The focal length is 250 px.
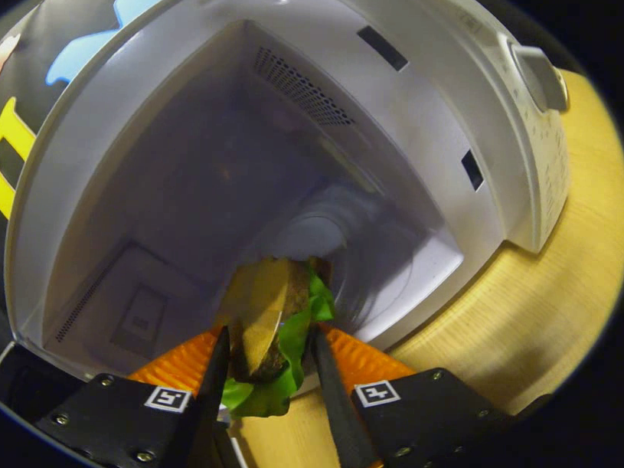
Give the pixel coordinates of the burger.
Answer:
(269, 325)

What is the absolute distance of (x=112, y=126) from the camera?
0.058 meters

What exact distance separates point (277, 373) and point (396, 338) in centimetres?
8.6

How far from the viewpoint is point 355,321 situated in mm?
149

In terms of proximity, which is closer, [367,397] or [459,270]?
[367,397]

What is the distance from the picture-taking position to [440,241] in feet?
0.455

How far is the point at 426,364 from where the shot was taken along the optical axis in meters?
0.131

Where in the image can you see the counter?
(537, 310)

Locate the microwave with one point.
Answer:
[261,172]

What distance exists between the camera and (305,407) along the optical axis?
158 mm

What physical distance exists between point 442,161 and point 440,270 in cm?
7.2

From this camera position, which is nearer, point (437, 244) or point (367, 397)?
point (367, 397)

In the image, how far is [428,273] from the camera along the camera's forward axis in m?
0.136

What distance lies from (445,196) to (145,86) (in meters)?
0.134

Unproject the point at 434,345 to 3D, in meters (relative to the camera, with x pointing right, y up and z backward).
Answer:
(0.085, -0.084, -0.137)

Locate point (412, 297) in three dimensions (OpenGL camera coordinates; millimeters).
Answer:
(60, -42, -136)

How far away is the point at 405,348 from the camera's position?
149 millimetres

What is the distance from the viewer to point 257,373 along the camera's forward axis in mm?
96

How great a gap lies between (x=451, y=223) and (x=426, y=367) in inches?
4.13
